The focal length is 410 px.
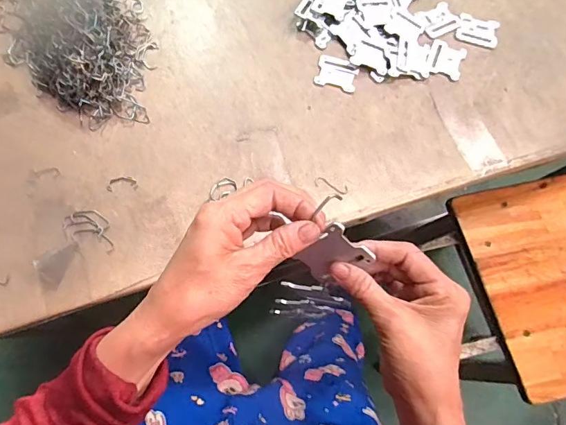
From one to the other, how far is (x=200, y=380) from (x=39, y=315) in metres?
0.22

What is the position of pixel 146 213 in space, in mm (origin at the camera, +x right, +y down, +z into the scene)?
(-157, 1, 457)

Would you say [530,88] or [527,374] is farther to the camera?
[527,374]

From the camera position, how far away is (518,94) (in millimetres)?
554

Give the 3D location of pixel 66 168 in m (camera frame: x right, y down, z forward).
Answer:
(-0.256, -0.051, 0.458)

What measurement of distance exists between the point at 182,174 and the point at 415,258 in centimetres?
27.9

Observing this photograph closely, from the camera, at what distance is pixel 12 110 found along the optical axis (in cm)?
47.0

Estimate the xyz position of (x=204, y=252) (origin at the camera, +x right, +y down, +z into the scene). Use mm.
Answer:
(-48, 24, 247)

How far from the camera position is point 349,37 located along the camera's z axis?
53.6cm

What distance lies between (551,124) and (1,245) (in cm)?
66.4

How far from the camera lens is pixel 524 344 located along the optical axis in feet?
2.10

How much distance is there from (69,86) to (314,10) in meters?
0.33

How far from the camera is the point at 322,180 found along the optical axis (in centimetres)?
49.4

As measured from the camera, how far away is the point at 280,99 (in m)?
0.52

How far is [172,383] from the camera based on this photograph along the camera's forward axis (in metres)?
0.52

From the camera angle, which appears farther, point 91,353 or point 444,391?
point 444,391

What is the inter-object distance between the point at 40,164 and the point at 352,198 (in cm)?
36.7

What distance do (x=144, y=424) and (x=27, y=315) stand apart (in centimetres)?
17.5

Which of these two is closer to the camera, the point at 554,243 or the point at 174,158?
the point at 174,158

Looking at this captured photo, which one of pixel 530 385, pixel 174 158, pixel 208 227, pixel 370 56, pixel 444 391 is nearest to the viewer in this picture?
pixel 208 227

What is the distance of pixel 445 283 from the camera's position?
0.30m

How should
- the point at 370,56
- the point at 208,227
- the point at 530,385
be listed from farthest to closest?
the point at 530,385
the point at 370,56
the point at 208,227

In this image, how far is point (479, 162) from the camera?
52.0 cm
